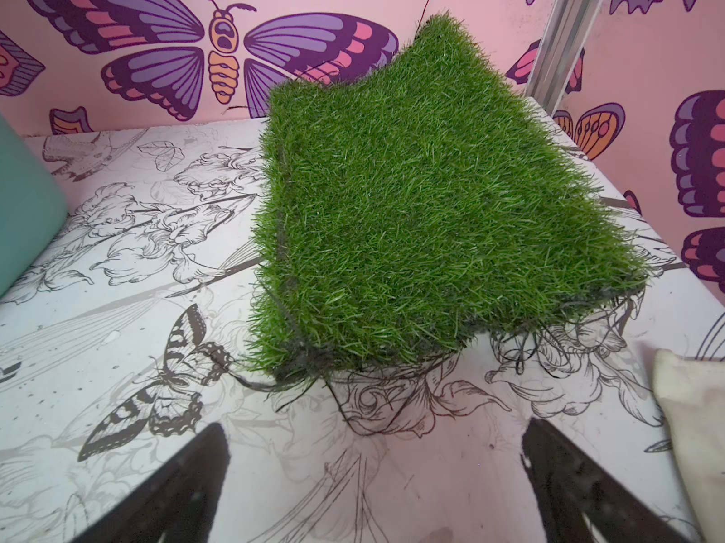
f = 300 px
[request] Estimate the distance that separates point (x=681, y=235) and the green grass mat at (x=419, y=211). I need it in metres. Reply in plain English.
[reply] Approximately 0.247 meters.
[request] Work out how far the green grass mat at (x=419, y=211) is from the camera's viewpoint. I need it in metres. Reply in plain English.
[reply] It's roughly 0.216 meters from the lens.
[request] How far from the camera would you say point (x=719, y=377) is (metres)? Reply in plain English.
[reply] That's 0.165 meters.
[request] Can you measure point (x=719, y=377) to point (x=393, y=66) (metres)? Reply in plain English.
[reply] About 0.374 meters.
[request] Looking at this photo, would you say point (x=479, y=325) is nearer to the camera than point (x=681, y=235)?
[reply] Yes.
[request] Judge whether point (x=653, y=322) lies more than 0.4 meters away from the camera.
[reply] No.
[request] Work out how far point (x=212, y=455) is from point (x=396, y=178). I need it in metres. Reply in plain English.
[reply] I'd say 0.205 meters.
